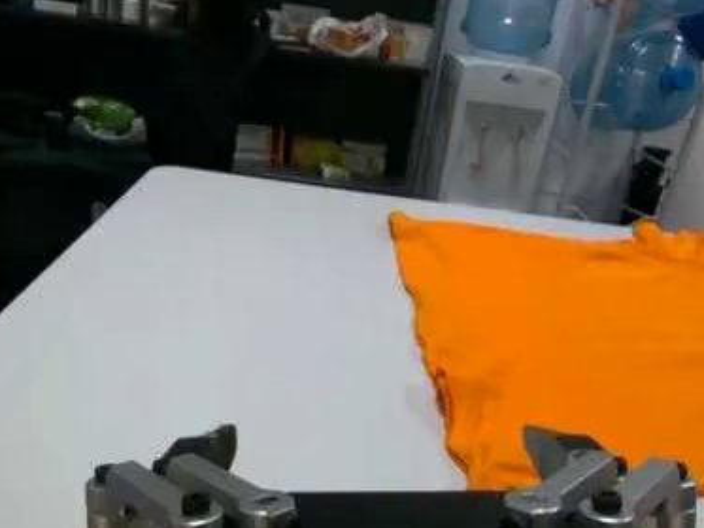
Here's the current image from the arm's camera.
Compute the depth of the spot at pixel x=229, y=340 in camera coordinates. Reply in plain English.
Around 0.47 m.
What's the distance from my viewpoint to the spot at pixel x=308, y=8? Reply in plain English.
Estimated at 1.90 m.
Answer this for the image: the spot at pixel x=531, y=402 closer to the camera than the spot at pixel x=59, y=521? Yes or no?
No.
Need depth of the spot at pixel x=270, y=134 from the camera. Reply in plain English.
The depth is 2.06 m.
